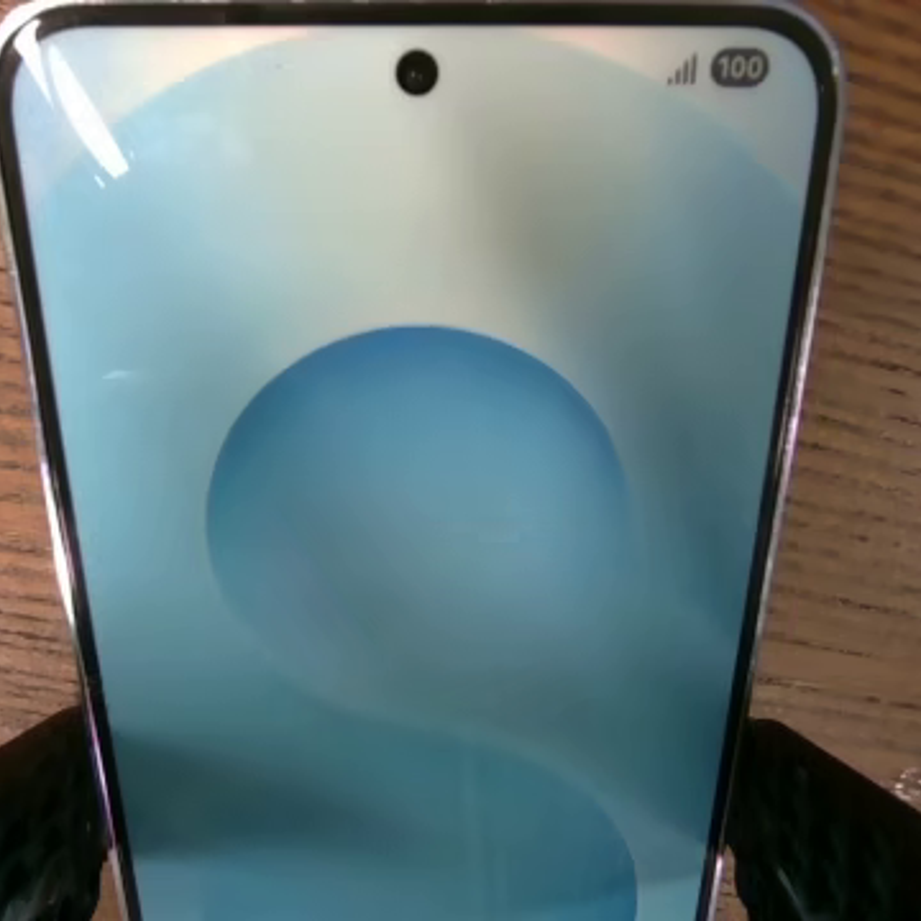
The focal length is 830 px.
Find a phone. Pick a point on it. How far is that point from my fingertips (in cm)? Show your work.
Where the fingertips would meet: pixel (422, 756), depth ≈ 9.5 cm
Phone: pixel (415, 234), depth ≈ 6.7 cm
Forward = object depth - fingertip depth = 6.7 - 9.5 = -2.8 cm
Right of the fingertips ≈ 0.0 cm
Down from the fingertips ≈ -5.2 cm
Straight-line distance = √(forward² + right² + down²) = √((-2.8)² + 0.0² + (-5.2)²) = 5.9 cm
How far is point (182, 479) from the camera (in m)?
0.074
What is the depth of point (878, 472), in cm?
9.1
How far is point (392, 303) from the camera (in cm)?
6.9
